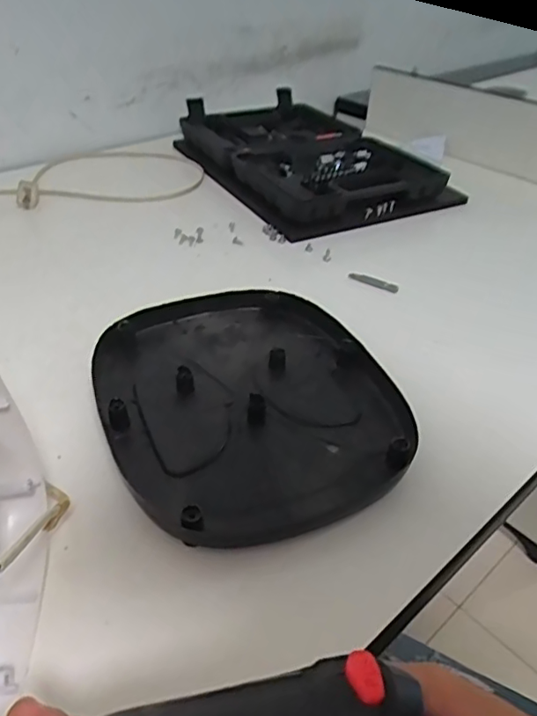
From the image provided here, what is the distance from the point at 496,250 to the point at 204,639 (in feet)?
2.363

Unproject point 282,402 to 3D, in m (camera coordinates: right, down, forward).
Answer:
(0.009, 0.031, 0.386)

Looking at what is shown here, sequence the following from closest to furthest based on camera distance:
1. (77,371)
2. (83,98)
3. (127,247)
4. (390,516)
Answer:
1. (390,516)
2. (77,371)
3. (127,247)
4. (83,98)

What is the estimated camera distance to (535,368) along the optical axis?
3.759ft

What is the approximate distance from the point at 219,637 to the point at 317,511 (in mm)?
84

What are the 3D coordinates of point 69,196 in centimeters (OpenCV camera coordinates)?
(-23.7, -19.2, 66.8)

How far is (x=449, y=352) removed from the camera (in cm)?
112.6

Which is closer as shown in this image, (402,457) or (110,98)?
(402,457)

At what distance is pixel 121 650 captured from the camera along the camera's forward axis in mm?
259

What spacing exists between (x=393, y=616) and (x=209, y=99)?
32.70 inches

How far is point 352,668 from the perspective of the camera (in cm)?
16.9

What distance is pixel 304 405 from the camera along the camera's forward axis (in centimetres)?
38.5

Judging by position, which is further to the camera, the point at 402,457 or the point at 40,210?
the point at 40,210

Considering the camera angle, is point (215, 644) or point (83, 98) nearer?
point (215, 644)

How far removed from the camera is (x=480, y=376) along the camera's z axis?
1193 millimetres

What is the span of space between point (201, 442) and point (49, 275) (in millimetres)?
277

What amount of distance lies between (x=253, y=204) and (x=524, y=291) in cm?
53.4

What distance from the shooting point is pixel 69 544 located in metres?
0.301

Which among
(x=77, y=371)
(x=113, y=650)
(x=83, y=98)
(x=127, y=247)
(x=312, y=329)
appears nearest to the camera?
(x=113, y=650)

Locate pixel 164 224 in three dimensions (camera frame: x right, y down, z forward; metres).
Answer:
(-0.115, -0.147, 0.618)

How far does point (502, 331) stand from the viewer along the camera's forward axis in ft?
3.483

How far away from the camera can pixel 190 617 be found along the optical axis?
0.271 m

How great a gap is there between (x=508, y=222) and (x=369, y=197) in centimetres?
24.2
